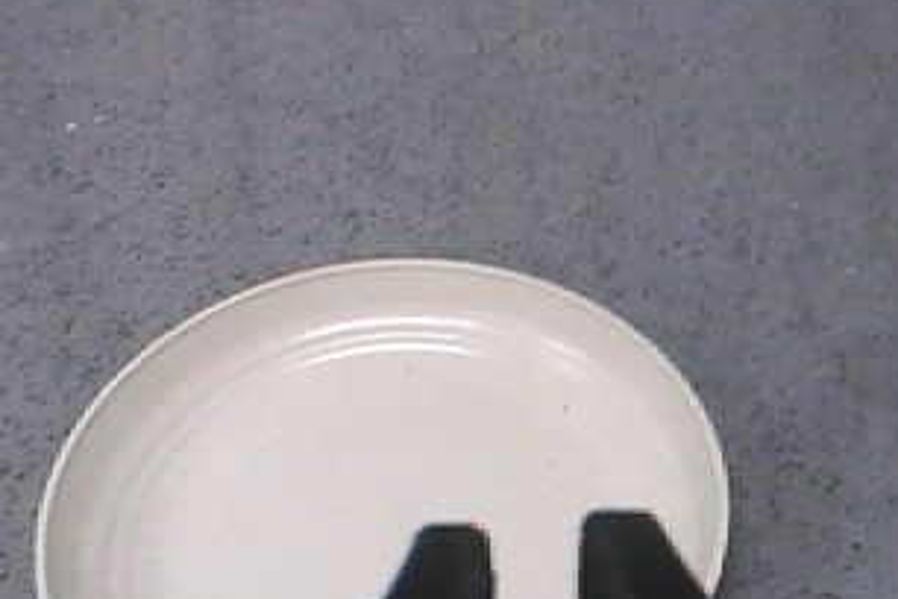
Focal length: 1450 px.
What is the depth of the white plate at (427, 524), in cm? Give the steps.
True span ≈ 19.3 cm
Opposite edges: (38, 528), (725, 521)
Span in pixels = √((725 - 38)² + (528 - 521)²) = 687 px
Distance = focal length · true span / span in pixels = 1450 · 19.3 / 687 = 40.7 cm
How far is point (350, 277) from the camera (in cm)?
49.1
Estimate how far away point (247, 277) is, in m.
0.53
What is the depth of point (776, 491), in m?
0.45
